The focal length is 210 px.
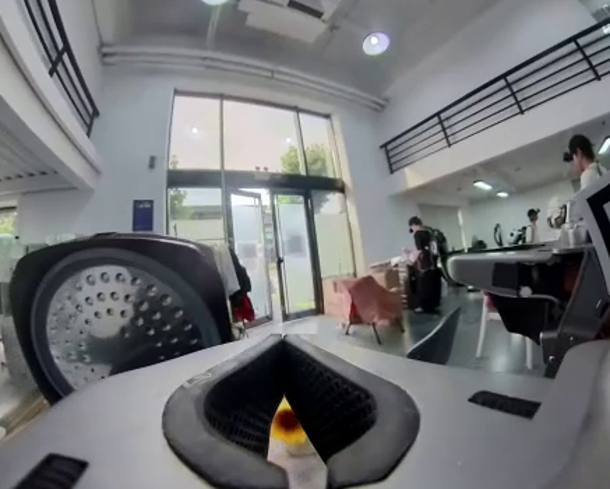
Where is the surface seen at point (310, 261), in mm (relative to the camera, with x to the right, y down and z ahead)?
(108, 328, 3974)

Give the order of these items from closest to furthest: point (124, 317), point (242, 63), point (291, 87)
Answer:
point (124, 317) < point (242, 63) < point (291, 87)

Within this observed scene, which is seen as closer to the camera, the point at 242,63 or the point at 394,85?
the point at 242,63

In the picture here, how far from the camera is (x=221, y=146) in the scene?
3.30 m

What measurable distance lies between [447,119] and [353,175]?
2.25 metres

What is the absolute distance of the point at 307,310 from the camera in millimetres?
3826

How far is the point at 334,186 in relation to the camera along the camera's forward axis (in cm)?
444.1

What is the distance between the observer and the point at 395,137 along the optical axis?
14.814 ft

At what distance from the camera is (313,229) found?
13.316 feet

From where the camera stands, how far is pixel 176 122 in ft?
9.53

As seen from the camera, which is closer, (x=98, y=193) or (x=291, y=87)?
(x=98, y=193)

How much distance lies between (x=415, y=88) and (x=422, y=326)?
15.745 feet

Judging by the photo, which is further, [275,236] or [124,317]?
[275,236]

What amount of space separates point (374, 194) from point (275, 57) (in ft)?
12.15

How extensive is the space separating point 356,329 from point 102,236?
318.8 cm

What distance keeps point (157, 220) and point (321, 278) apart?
2.96 metres

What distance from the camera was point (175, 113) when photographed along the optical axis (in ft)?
9.50

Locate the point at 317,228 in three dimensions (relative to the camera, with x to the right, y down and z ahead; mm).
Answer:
(249, -312, 4136)

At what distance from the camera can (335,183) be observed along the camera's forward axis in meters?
4.47

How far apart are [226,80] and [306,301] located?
4.45m

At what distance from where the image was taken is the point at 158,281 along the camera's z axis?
0.18 m

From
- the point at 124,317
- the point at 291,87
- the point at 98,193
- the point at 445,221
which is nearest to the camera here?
the point at 124,317

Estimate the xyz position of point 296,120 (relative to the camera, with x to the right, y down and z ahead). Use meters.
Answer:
(-0.136, -2.692, 4.201)
